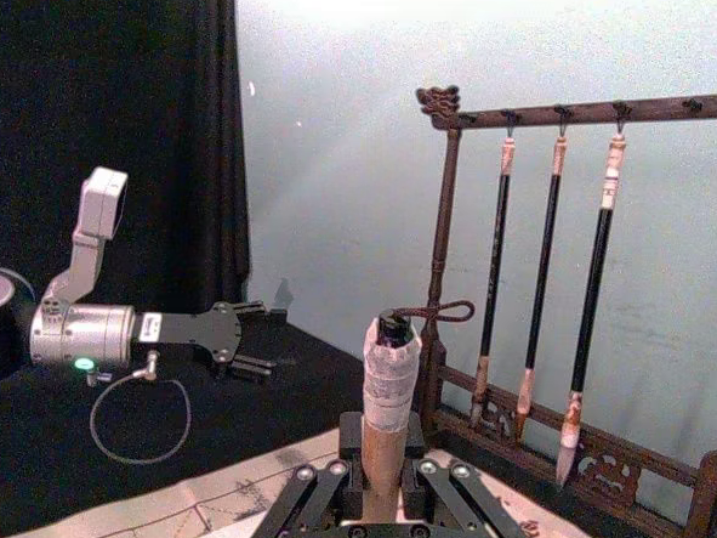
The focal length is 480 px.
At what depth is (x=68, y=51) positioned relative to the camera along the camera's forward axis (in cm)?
85.3

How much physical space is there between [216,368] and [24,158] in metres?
0.678

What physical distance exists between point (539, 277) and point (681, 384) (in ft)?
0.580

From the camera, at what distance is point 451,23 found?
580mm

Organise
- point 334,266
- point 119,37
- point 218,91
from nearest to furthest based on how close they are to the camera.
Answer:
point 334,266 < point 119,37 < point 218,91

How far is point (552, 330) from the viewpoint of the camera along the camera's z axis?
50.8 centimetres

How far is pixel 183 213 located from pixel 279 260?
242mm

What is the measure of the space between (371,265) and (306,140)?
0.895 feet

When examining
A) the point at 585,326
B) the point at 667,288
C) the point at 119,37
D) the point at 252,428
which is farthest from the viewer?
the point at 119,37

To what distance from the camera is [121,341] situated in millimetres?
419

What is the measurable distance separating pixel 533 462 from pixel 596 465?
50 millimetres

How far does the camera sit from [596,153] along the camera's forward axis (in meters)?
0.459

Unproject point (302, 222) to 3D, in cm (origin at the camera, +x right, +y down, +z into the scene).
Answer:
(-10.2, -8.4, 87.5)

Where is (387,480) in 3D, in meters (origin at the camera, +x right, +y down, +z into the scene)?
(0.009, 0.062, 0.140)

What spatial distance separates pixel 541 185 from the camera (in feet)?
1.657

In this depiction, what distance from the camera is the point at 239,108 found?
3.332 ft

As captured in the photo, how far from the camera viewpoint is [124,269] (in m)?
0.955

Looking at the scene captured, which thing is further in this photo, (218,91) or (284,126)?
(218,91)

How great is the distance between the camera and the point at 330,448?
1.669 feet

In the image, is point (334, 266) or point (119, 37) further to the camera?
point (119, 37)

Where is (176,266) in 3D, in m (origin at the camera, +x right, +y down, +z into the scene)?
(-0.388, -0.005, 1.016)

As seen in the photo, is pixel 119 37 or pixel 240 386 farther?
pixel 119 37

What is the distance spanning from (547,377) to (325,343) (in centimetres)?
41.1
